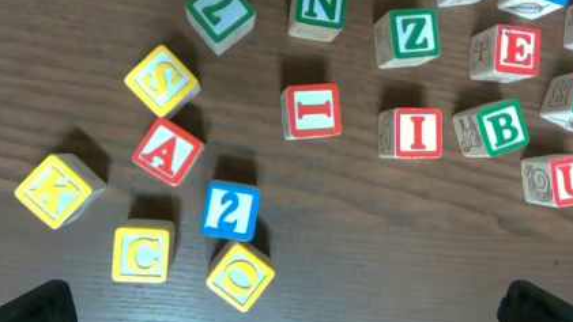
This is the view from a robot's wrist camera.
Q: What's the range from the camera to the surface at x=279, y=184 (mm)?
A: It's 286 mm away.
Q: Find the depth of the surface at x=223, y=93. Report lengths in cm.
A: Its depth is about 28.0 cm.
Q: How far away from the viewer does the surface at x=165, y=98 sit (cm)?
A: Around 24.6 cm.
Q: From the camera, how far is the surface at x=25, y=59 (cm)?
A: Maybe 26.4 cm.
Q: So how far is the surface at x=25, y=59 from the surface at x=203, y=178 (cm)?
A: About 13.0 cm, straight-line.
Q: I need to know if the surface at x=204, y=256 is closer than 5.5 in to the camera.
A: no
